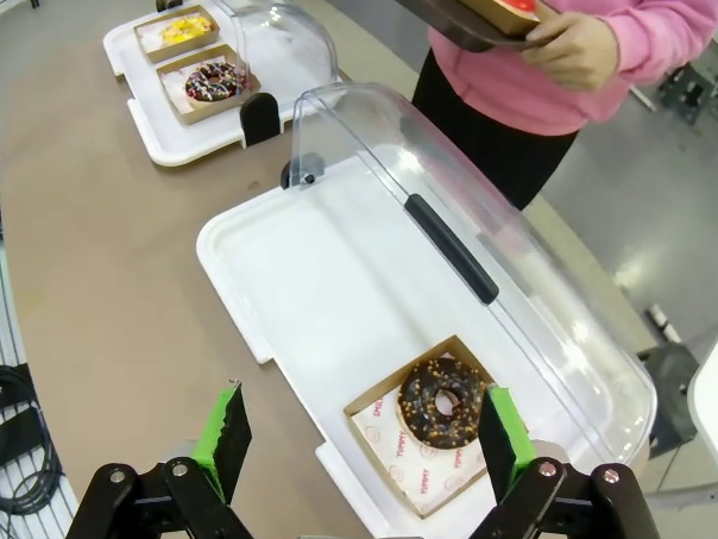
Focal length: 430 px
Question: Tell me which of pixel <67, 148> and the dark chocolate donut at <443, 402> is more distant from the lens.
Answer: Pixel <67, 148>

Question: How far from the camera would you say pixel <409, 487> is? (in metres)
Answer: 0.381 metres

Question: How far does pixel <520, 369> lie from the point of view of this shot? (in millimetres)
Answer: 459 millimetres

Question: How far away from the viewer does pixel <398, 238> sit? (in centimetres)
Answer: 52.2 centimetres

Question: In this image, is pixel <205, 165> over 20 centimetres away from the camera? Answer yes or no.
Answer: Yes

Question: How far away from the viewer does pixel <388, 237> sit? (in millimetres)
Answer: 521 millimetres

